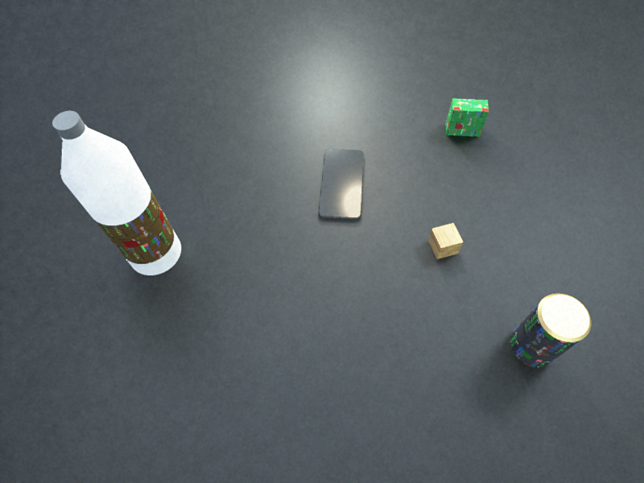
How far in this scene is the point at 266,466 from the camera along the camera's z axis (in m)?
0.643

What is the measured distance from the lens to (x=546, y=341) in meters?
0.620

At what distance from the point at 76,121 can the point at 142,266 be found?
0.932 ft

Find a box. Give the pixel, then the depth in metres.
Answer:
[467,117], 0.884 metres

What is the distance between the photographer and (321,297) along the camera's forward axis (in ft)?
2.510

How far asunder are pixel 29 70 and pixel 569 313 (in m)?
1.162

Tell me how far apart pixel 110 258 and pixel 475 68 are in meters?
0.822

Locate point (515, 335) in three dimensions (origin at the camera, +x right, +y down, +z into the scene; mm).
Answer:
(281, 136, 694)

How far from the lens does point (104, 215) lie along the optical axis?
638 mm

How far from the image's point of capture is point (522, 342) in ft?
2.207

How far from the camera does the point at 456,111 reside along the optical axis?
2.871ft

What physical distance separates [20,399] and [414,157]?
0.755m

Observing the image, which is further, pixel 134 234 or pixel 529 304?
pixel 529 304

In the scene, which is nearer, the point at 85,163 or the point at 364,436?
the point at 85,163

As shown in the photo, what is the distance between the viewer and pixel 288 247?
0.813 metres

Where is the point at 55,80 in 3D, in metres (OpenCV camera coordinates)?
(-0.580, -0.351, 1.041)

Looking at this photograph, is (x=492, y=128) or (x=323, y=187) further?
(x=492, y=128)

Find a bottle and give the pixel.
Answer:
(116,196)

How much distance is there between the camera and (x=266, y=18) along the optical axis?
1128 mm
